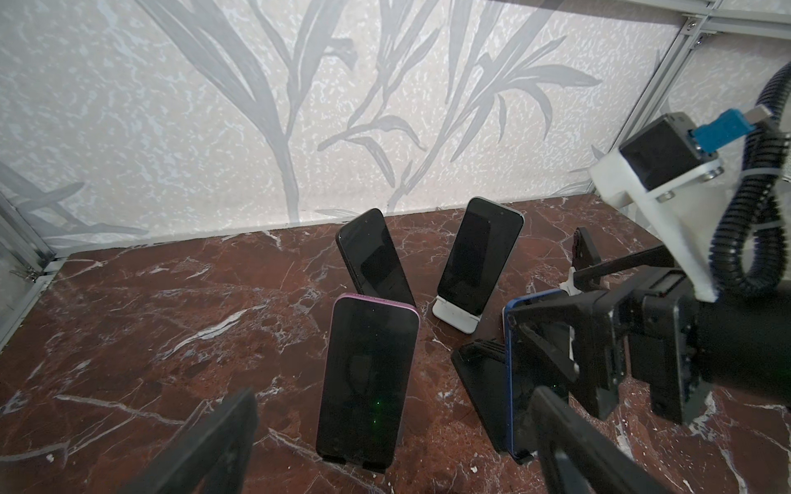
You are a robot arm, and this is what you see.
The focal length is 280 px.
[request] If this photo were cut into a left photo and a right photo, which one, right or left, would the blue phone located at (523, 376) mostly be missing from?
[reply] left
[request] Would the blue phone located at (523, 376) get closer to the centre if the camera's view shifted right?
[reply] yes
